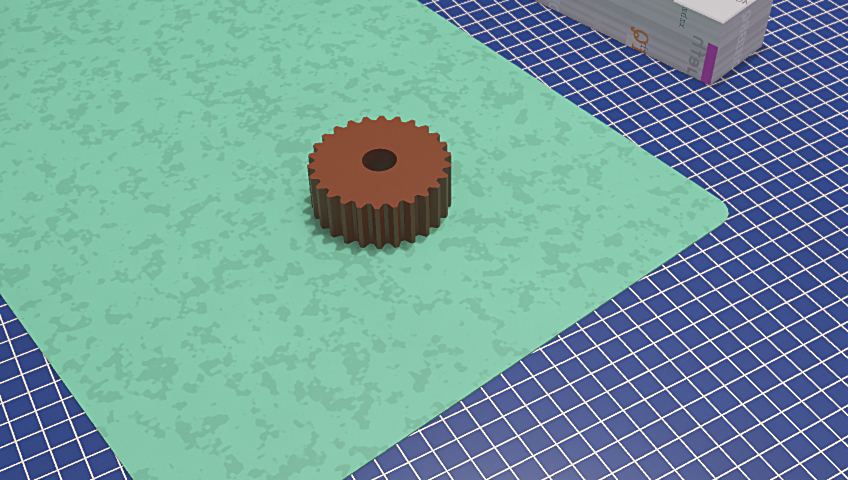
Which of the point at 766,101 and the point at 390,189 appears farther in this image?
the point at 766,101

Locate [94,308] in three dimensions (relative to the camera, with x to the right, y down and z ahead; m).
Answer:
(-0.131, 0.027, 0.422)

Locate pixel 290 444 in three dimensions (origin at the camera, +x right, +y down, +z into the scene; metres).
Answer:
(-0.047, 0.072, 0.375)

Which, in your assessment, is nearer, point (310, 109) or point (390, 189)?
point (390, 189)

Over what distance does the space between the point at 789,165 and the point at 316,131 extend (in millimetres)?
217

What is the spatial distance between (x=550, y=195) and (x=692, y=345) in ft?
0.319

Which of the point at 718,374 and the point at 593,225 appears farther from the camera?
the point at 593,225

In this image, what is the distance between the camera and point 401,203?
0.432 m

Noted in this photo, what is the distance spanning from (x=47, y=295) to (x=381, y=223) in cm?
13.7

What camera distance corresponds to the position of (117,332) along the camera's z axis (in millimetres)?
413

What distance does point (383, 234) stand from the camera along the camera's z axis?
0.441 metres

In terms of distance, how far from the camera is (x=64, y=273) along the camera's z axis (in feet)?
1.432

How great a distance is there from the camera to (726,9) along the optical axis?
504 mm

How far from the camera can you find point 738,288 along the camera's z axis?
1.398 feet

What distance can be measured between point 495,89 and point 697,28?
10.1cm

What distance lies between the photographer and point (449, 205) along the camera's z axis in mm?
461

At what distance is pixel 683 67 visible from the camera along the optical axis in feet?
1.734
